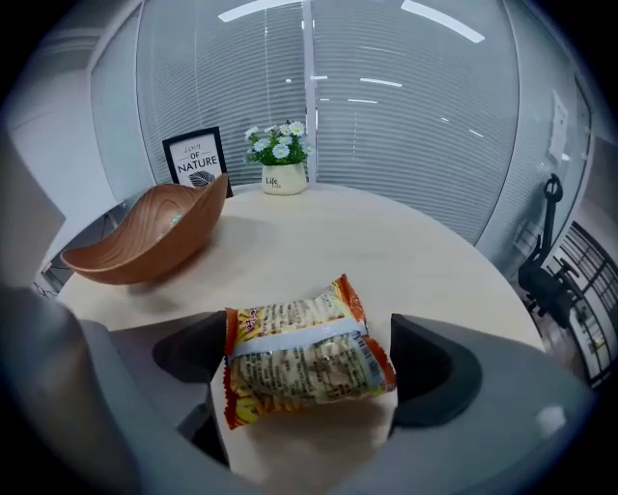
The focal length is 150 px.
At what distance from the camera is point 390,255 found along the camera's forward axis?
6.49 inches

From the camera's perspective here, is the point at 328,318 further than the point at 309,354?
Yes

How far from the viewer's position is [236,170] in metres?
0.630

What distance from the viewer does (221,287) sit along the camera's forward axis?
0.138m

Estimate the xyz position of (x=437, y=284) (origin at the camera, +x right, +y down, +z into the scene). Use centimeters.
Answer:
(14.2, 4.3, 12.3)

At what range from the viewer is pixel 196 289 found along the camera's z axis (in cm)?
13.5

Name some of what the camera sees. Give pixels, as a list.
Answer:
- orange-and-yellow snack packet [290, 347]

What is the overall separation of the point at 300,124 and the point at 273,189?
172mm

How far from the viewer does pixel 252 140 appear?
302 mm

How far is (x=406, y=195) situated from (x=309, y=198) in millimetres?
509

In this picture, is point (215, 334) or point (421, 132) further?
point (421, 132)

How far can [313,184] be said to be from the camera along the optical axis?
445 mm

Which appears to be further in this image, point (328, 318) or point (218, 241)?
point (218, 241)

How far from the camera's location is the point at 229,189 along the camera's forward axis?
0.385 m

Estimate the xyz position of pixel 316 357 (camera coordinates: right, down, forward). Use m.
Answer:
(0.005, 0.057, 0.063)

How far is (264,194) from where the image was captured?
0.388m

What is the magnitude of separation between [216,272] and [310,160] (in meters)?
0.548

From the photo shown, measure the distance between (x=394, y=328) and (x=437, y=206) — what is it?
0.800m
